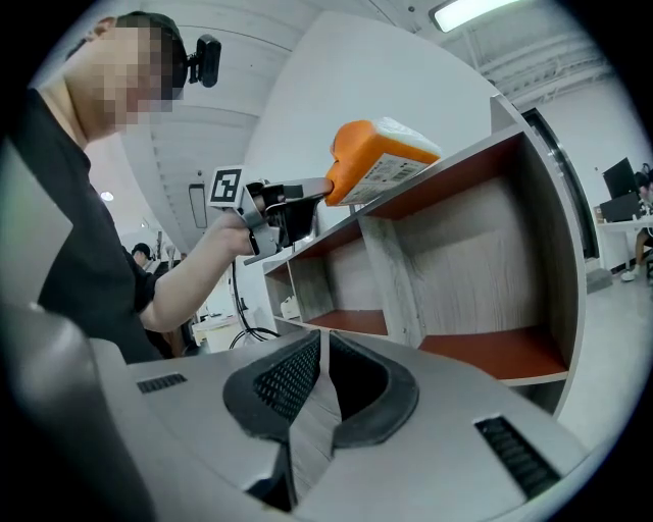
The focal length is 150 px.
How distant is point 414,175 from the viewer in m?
0.187

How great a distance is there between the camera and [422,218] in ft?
0.926

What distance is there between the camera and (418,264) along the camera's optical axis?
11.82 inches

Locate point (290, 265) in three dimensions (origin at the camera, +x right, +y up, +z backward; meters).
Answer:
(-0.119, -0.023, -0.482)

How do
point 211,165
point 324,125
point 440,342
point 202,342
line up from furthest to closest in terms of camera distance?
1. point 211,165
2. point 202,342
3. point 324,125
4. point 440,342

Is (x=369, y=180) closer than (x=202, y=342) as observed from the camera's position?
Yes

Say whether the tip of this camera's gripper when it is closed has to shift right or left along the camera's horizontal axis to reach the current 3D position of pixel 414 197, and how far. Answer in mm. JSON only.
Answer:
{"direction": "right", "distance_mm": 142}

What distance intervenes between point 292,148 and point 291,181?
0.637 meters

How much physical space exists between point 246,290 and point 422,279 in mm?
1788

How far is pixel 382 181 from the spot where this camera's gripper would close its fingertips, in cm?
20.7

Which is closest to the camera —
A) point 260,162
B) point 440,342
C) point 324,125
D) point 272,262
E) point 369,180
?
point 369,180

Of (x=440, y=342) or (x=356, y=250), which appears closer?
(x=440, y=342)

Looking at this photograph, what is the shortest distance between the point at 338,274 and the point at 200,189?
2064mm

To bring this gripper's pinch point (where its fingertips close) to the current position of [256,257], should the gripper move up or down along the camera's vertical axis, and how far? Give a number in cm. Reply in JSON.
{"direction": "up", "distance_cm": 5.5}

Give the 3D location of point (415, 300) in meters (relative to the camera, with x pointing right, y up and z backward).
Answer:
(0.183, -0.087, -0.290)

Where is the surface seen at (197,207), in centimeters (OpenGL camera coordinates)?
(-184.1, 72.1, -173.8)

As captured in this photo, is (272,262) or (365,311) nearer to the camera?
(365,311)

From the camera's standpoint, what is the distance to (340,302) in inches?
20.07

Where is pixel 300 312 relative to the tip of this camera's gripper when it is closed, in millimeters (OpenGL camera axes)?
(-78, -116, -355)

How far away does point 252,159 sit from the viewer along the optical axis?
50.40 inches

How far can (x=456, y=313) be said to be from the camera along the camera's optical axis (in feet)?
0.799

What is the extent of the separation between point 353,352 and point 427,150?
235mm

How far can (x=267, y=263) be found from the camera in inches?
29.49

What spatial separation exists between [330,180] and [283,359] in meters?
0.230

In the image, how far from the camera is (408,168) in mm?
176

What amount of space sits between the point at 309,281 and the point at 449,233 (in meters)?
0.412

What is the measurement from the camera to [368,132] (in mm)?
139
